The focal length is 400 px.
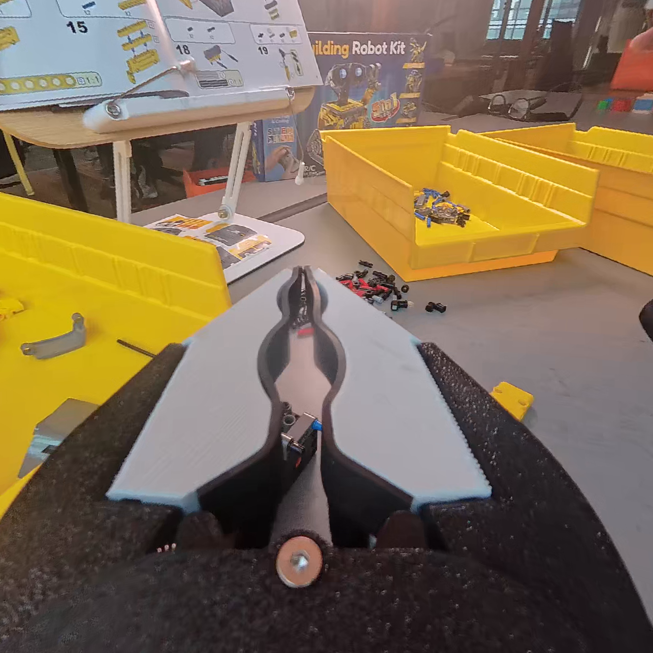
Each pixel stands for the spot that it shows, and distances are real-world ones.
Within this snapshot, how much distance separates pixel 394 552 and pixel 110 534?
4.1 centimetres

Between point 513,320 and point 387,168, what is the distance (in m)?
0.355

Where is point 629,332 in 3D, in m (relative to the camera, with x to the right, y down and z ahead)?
(0.260, 0.004, 0.356)

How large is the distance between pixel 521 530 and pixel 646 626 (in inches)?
0.62

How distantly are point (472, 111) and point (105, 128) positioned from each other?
967 mm

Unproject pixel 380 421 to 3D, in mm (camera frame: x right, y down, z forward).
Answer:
(10, 18, 78)

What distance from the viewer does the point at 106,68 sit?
27.2cm

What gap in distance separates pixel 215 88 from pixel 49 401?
293 millimetres

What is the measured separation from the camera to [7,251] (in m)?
0.333

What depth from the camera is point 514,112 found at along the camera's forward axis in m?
0.925

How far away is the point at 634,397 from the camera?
0.293 m

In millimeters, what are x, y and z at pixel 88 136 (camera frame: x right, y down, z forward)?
(-178, -142, 281)

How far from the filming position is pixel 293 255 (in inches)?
18.26

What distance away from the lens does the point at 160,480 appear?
6.6 centimetres

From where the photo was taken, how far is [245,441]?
0.240 feet

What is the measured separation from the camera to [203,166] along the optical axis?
2545mm

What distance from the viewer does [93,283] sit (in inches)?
11.88
